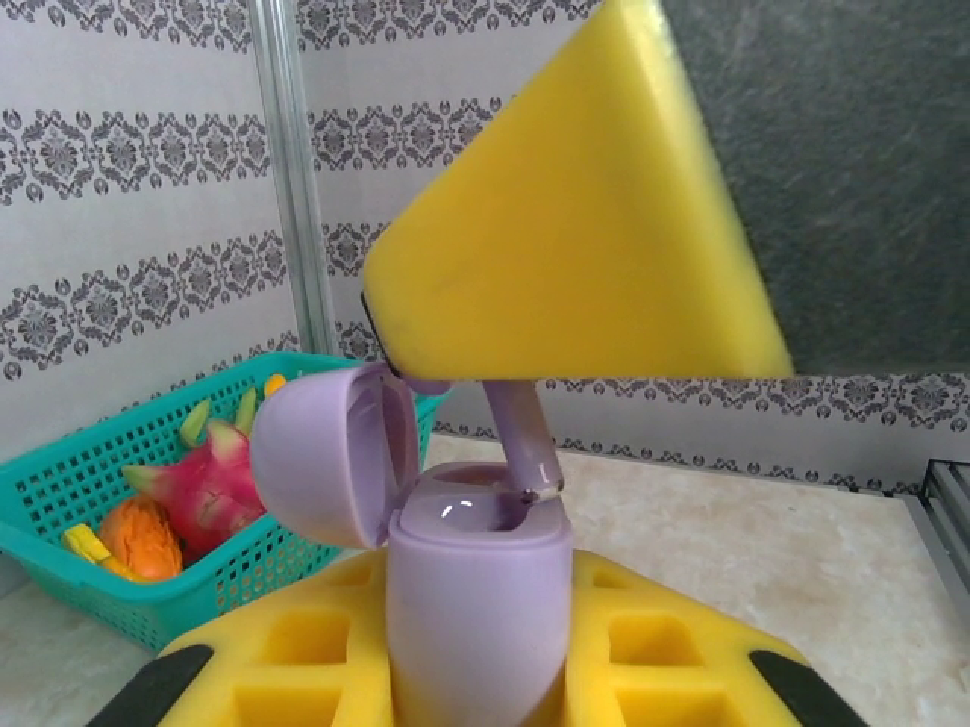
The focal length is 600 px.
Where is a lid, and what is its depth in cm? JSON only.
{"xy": [335, 462], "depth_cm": 6.4}
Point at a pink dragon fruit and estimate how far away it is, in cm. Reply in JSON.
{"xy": [206, 492], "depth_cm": 46.1}
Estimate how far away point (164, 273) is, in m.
0.605
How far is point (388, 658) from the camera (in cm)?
6.2
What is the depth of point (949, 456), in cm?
59.3
